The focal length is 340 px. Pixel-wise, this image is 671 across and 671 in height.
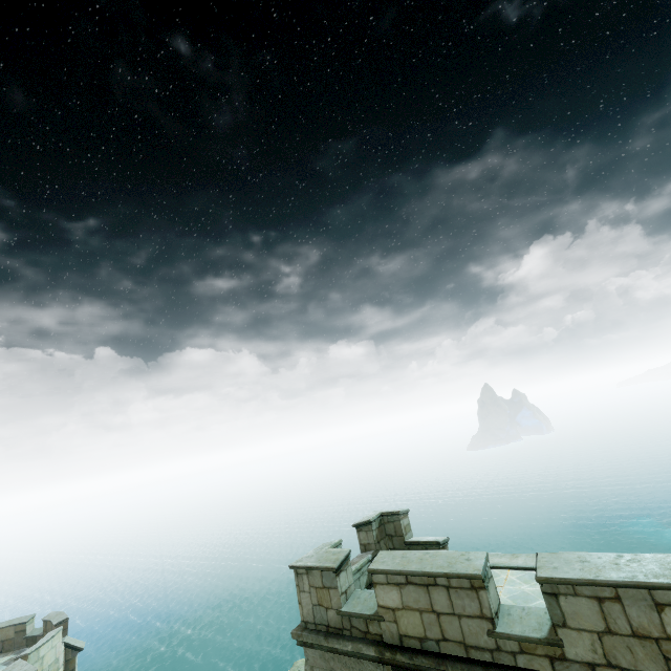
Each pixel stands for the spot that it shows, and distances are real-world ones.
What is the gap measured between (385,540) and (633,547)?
77.4m

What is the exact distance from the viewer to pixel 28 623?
20.8 m

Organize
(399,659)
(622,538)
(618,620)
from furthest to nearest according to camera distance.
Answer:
1. (622,538)
2. (399,659)
3. (618,620)

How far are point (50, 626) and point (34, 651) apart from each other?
4586 millimetres

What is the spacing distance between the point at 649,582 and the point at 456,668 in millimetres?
3216

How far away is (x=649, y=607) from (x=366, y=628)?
465cm

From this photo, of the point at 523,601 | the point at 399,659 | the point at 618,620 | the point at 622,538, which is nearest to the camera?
the point at 618,620

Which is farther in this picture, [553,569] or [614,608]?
[553,569]

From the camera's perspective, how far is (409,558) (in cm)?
650

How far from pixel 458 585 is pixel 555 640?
1375 mm

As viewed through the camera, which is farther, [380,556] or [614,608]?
[380,556]

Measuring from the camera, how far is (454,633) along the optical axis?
18.4 feet

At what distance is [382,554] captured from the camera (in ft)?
22.8

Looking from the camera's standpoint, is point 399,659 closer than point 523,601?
Yes

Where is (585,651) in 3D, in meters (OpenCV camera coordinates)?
(3.47, 4.39, 4.66)

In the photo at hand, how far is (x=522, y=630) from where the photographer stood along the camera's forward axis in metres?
5.14

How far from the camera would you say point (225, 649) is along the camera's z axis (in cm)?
5525

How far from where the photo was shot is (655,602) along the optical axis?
14.2 feet

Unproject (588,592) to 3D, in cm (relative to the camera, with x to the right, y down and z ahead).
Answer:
(355, 361, 470)

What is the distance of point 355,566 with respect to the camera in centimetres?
862

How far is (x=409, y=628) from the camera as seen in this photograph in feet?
19.8

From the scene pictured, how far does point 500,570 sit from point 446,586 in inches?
134

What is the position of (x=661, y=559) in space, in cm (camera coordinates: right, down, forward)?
(450, 309, 464)
